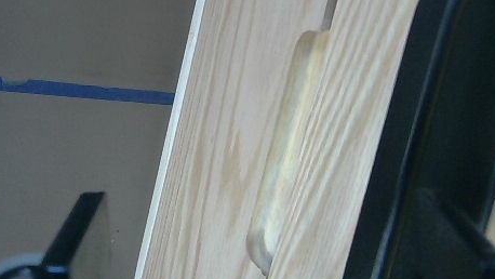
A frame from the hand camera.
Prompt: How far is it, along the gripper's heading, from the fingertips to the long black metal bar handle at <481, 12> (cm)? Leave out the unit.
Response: 0.6

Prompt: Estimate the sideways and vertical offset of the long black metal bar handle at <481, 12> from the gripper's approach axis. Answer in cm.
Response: 6.6 to the right, then 6.0 up

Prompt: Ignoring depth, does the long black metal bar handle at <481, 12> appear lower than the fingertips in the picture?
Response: no

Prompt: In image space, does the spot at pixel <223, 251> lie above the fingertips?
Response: no

